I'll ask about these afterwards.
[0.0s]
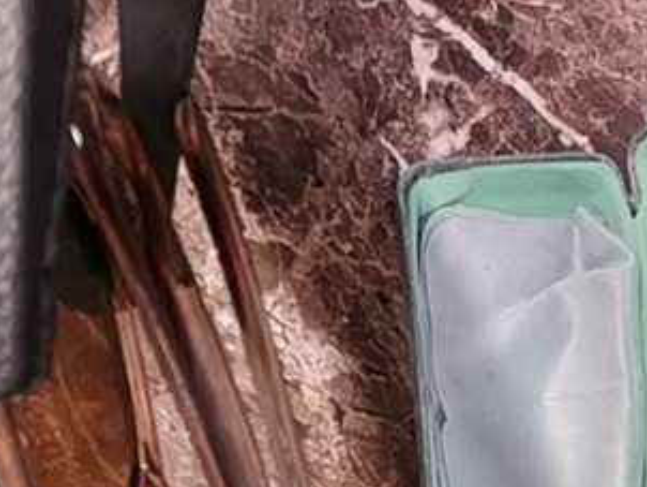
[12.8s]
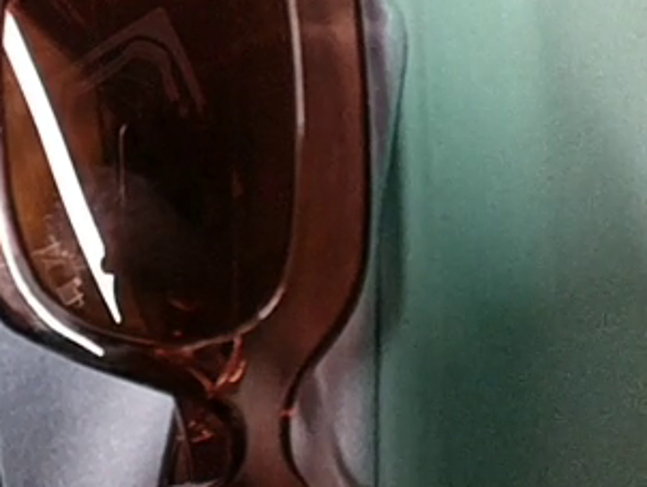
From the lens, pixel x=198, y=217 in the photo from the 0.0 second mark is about 21 cm away.
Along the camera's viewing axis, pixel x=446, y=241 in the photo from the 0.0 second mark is 20 cm out.
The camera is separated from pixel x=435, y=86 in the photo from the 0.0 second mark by 23 cm.
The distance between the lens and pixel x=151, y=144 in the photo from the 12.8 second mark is 8 cm.
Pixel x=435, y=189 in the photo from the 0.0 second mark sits 21 cm from the camera.
